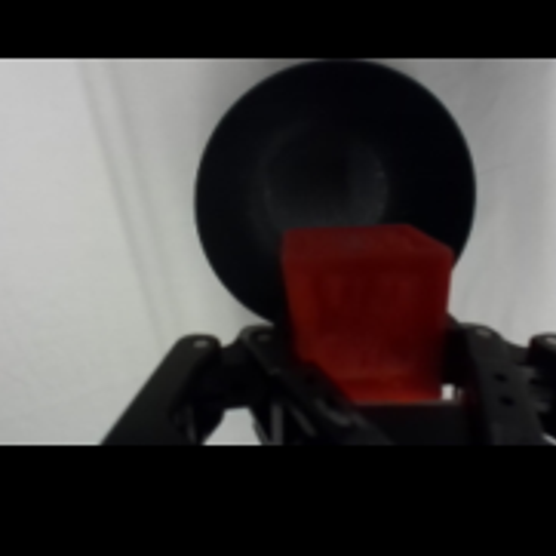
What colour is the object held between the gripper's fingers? Red
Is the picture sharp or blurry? The picture is somewhat blurry, with soft edges throughout.
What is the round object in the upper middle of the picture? A black bowl
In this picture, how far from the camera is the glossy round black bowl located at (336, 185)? 0.277 m.
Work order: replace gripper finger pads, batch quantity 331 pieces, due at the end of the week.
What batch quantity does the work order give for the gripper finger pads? 331 pieces
